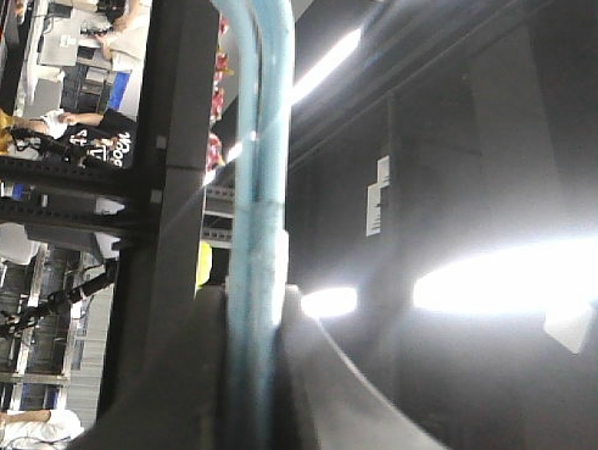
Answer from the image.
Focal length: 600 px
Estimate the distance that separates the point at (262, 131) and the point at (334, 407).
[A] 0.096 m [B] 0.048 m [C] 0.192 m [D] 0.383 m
[B]
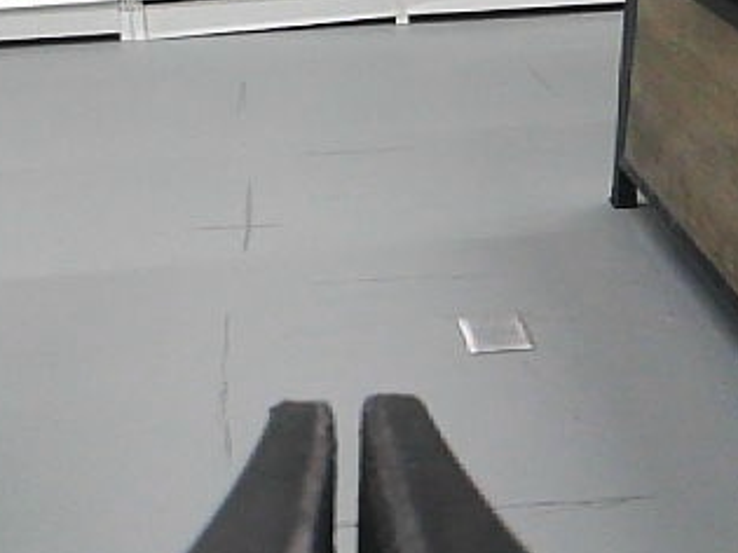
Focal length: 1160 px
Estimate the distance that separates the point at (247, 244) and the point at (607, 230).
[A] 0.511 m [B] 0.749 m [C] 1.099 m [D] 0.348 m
[B]
